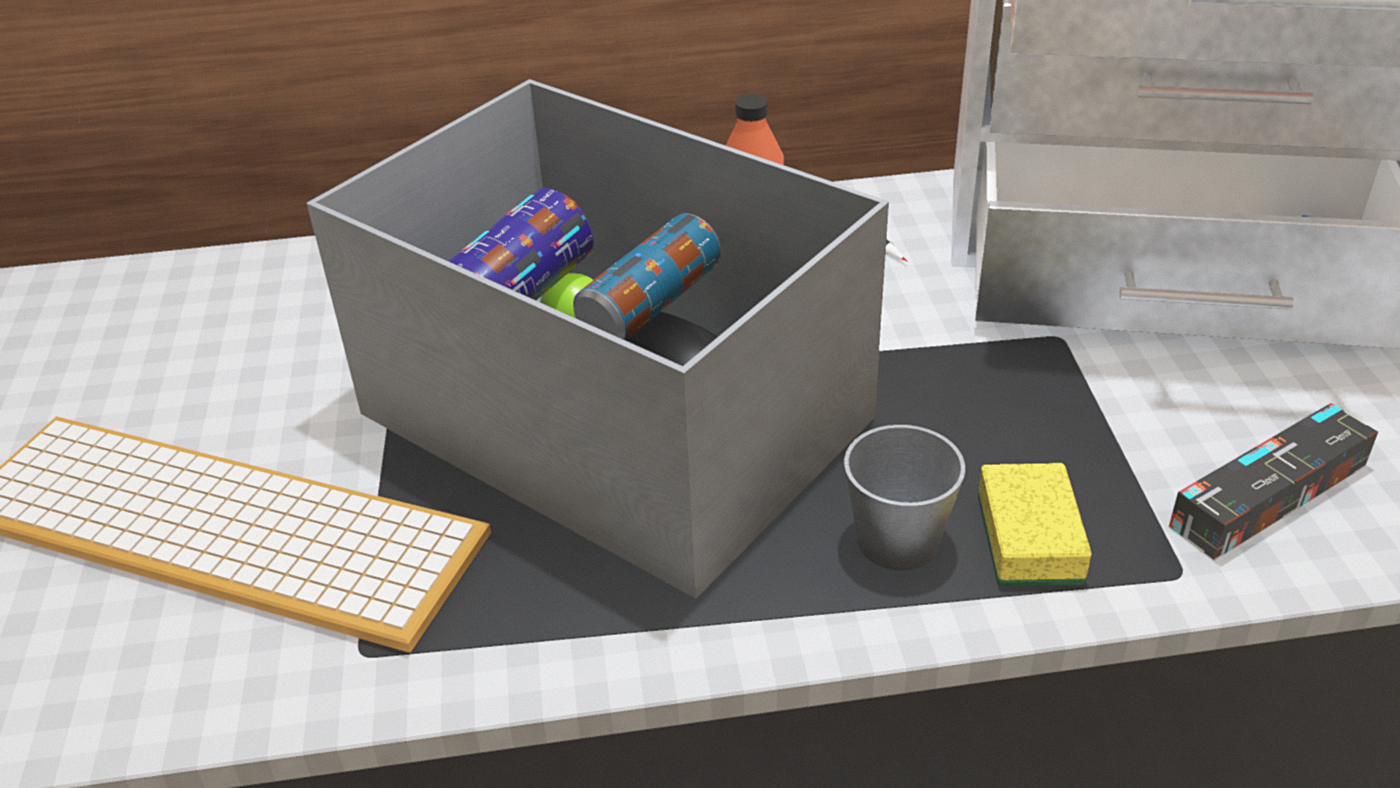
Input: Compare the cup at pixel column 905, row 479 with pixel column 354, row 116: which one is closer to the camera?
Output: cup at pixel column 905, row 479
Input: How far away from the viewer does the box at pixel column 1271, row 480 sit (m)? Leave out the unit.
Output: 1.037
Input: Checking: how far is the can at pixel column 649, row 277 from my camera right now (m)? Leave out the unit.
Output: 1.044
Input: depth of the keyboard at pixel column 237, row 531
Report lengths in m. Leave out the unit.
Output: 1.061
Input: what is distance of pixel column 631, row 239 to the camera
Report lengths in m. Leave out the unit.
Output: 1.237
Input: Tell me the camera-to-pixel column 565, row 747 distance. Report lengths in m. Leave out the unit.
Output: 1.678
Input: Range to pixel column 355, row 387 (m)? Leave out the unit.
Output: 1.175
